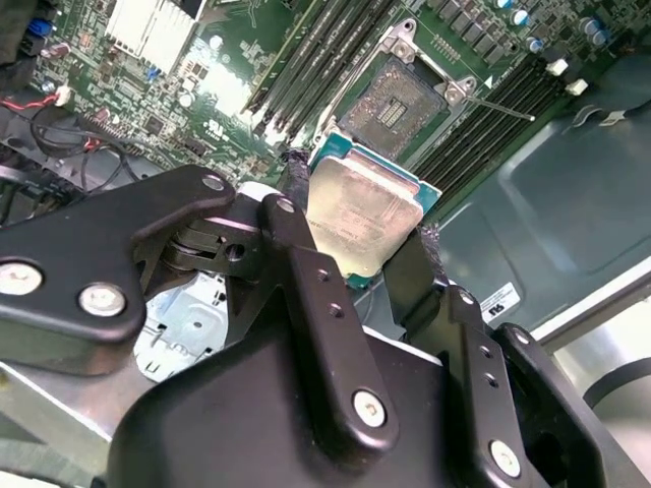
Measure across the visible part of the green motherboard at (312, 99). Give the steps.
Real size ≈ 34.9 cm
Endpoints: (72, 99), (573, 99)
Size in the image = 573 - 72 = 501 px
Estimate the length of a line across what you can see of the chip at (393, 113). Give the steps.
Real size ≈ 4.8 cm
Endpoints: (365, 89), (416, 133)
Size in the image = sqrt((416 - 365)^2 + (133 - 89)^2) = 67 px
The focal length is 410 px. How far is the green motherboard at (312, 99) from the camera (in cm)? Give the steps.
Depth = focal length * real size / size in the image = 410 * 34.9 / 501 = 28.6 cm
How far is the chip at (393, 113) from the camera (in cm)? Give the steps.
Depth = focal length * real size / size in the image = 410 * 4.8 / 67 = 29.4 cm
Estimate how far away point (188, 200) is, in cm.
9.2
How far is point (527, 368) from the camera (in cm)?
10.2
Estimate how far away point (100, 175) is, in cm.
31.7
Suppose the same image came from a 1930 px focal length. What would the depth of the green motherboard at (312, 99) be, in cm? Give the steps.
Depth = focal length * real size / size in the image = 1930 * 34.9 / 501 = 134.4 cm
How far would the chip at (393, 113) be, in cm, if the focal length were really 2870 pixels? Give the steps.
Depth = focal length * real size / size in the image = 2870 * 4.8 / 67 = 205.6 cm
